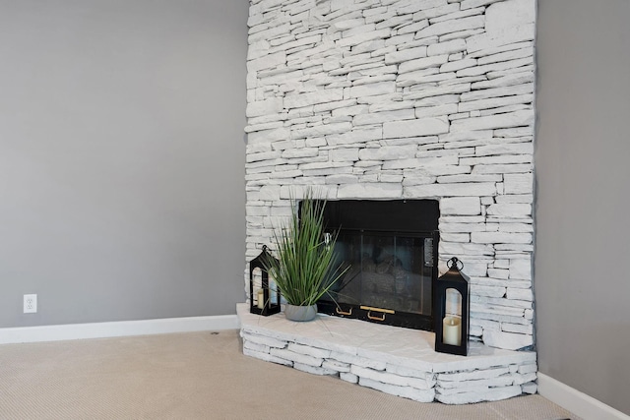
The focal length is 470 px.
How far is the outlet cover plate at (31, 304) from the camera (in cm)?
303.3
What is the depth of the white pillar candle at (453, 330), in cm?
227.0
